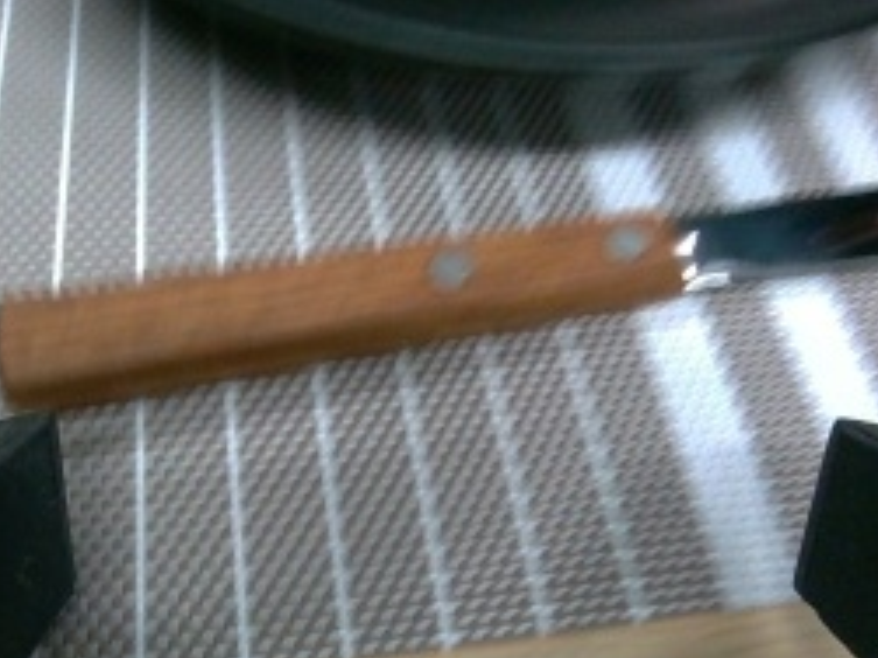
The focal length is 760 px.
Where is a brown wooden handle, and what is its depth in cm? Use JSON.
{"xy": [159, 337], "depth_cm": 10.0}
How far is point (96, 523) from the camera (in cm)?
10.1
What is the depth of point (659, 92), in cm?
13.8
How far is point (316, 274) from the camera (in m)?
0.10
